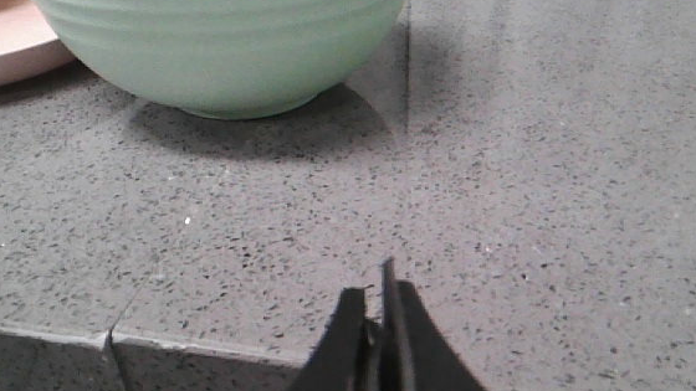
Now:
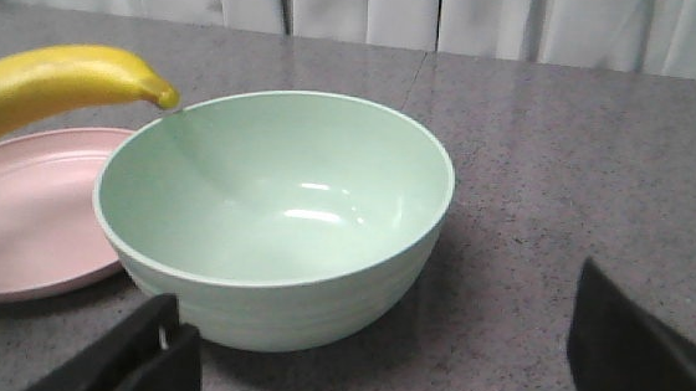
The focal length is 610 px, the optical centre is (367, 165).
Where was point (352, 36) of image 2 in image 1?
out of view
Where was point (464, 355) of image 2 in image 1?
[453, 122]
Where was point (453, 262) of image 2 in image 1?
[436, 58]
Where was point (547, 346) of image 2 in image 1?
[549, 111]
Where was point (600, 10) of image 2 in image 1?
out of view
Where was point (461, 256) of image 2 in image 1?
[446, 54]
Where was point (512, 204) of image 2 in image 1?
[501, 16]
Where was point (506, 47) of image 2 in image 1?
out of view
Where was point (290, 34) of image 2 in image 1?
out of view
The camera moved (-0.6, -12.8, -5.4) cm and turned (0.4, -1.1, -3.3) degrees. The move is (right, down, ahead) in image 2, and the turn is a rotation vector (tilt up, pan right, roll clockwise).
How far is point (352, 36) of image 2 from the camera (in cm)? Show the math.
Same point in image 1: out of view, so can't triangulate
Depth ≈ 79.5 cm
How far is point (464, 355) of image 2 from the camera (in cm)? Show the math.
Same point in image 1: (453, 122)
Lens distortion: small
With the camera's turn undone = (453, 122) rotated by (-0.4, 1.1, 3.3) degrees = (467, 132)
Disparity in y = 132 - 355 = -223 px
Pixels from centre = 132 - 165 = -33 px
Depth = (focal length × move down - pixels from centre × move ahead) / disparity = (610 × (-12.8) - (-33) × (-5.4)) / (-223) = (-7808 - 178.2) / (-223) = -7986.2 / (-223) = 35.8 cm
